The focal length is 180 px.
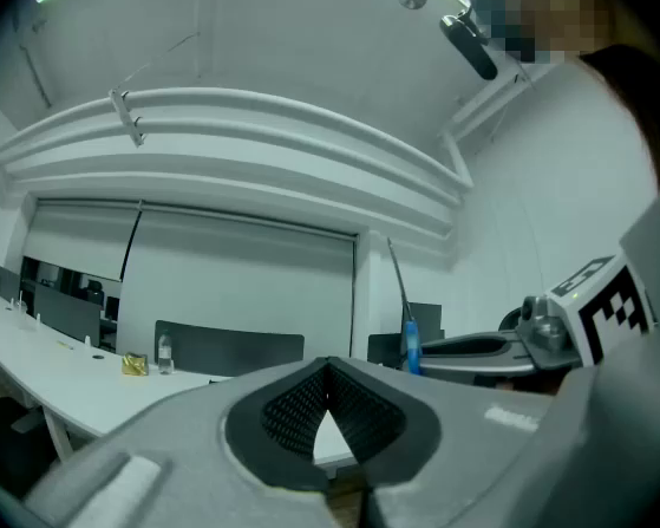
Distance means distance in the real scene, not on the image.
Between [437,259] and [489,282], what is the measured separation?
546 mm

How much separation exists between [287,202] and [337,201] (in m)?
0.391

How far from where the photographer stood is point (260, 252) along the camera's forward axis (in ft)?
4.074

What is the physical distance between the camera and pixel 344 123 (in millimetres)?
776

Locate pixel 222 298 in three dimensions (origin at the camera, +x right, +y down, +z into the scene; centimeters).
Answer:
(-72.1, 22.7, 107.7)

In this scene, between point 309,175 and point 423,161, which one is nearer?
point 423,161

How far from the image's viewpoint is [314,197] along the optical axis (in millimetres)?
1281

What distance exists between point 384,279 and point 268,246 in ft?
3.009

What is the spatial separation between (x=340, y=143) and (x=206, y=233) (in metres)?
1.284

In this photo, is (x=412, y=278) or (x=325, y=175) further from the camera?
(x=412, y=278)

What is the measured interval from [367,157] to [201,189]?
3.624 ft

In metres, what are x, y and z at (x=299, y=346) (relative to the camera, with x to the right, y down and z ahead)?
(-0.172, 0.461, 0.927)

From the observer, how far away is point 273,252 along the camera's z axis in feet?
4.186

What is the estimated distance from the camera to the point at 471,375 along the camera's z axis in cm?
8.5

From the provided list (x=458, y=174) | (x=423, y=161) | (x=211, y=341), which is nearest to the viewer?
(x=211, y=341)

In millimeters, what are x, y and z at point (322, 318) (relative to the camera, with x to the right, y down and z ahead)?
(-53, 404, 1281)

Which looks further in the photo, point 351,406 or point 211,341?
point 211,341

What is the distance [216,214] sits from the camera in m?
1.161

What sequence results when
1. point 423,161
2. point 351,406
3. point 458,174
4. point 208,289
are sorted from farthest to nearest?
point 458,174
point 208,289
point 423,161
point 351,406

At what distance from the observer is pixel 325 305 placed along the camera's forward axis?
131.3cm

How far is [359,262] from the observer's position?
143.0 cm

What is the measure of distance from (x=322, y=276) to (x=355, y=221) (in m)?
0.497

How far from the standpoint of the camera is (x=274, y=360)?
86.4 centimetres
